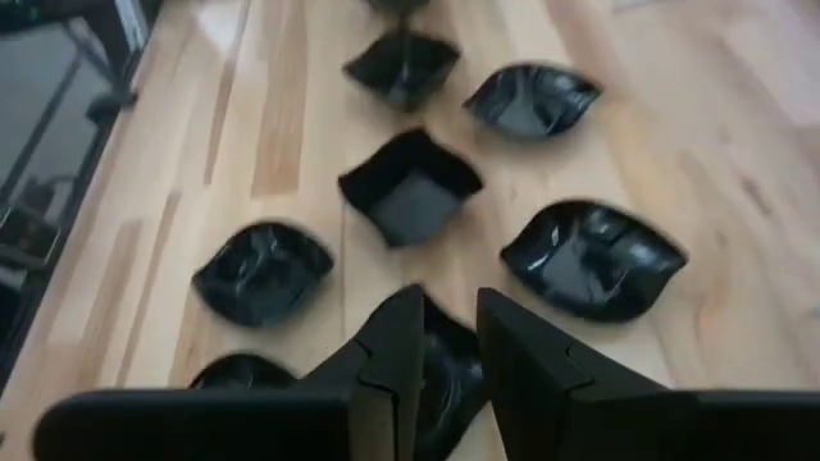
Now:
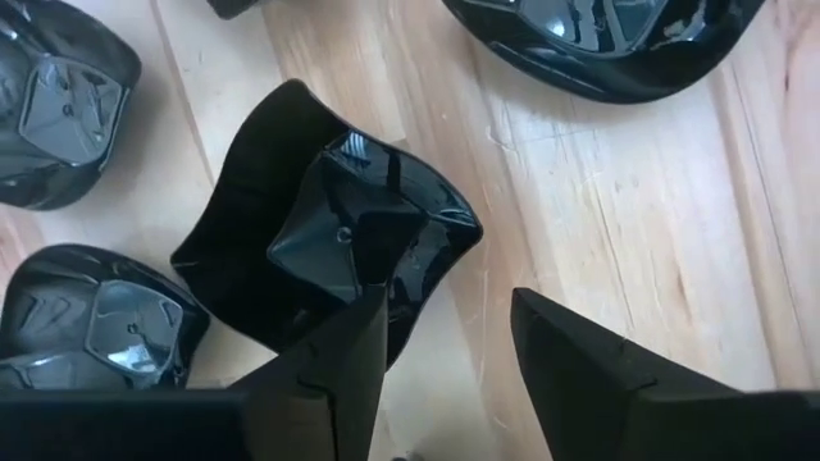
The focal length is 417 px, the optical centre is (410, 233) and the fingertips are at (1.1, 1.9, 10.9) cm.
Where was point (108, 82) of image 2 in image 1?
[307, 274]
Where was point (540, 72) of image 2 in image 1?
[551, 302]
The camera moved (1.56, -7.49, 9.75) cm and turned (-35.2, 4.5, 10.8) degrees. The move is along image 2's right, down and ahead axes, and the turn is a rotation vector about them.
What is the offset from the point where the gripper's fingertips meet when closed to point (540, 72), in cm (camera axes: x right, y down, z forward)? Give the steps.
Match in image 1: (551, 302)
Lens distortion: small
With the camera's turn undone = (551, 302) rotated by (35.2, -4.5, -10.8) degrees = (513, 6)
Parallax in y = 6 - 72 = -66 px
Pixels from centre = 6 - 233 = -227 px
Depth = (focal length * move down - pixels from centre * move ahead) / parallax = (417 * (-7.49) - (-227) * 9.75) / (-66) = (-3123.33 - (-2213.25)) / (-66) = -910.08 / (-66) = 13.8 cm
Right of the camera = (x - centre x) * depth / focal length = (540 - 410) * 13.8 / 417 = 4.3 cm
Down from the camera = (y - centre y) * depth / focal length = (72 - 233) * 13.8 / 417 = -5.3 cm
Offset = (right, down, depth) - fingertips = (4.3, -5.3, 13.8) - (1.1, 1.9, 10.9) = (3.2, -7.2, 2.9) cm
If I closed now, would that point be between the fingertips? no
